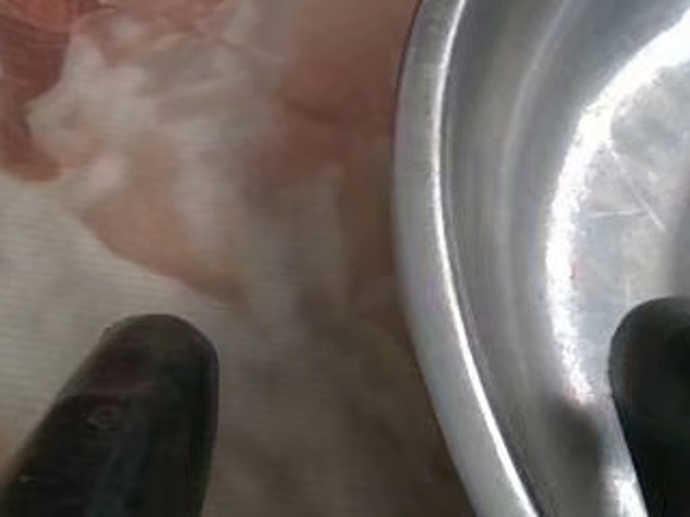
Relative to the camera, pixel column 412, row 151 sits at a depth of 3.9 in.
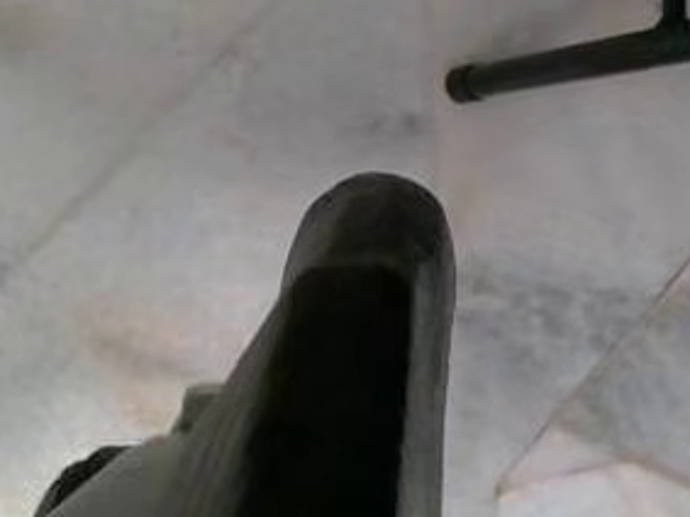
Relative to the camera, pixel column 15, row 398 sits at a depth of 26.5 in.
